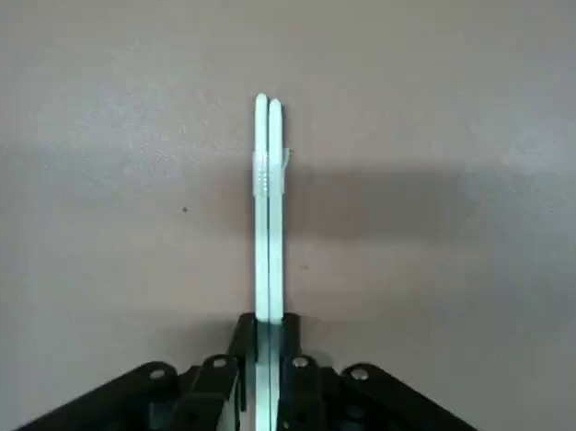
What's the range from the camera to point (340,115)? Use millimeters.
Point (340,115) lies at roughly 144mm from the camera.
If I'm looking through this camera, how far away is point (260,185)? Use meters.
Point (260,185) is at a depth of 0.145m.
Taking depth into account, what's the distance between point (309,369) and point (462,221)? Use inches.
Point (309,369) and point (462,221) sit about 3.6in from each other.
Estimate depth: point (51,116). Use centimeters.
The distance between the lens and point (51,116) is 14.3cm.
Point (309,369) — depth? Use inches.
The estimated depth of point (309,369) from the camera is 4.1in.
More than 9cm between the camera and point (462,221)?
yep
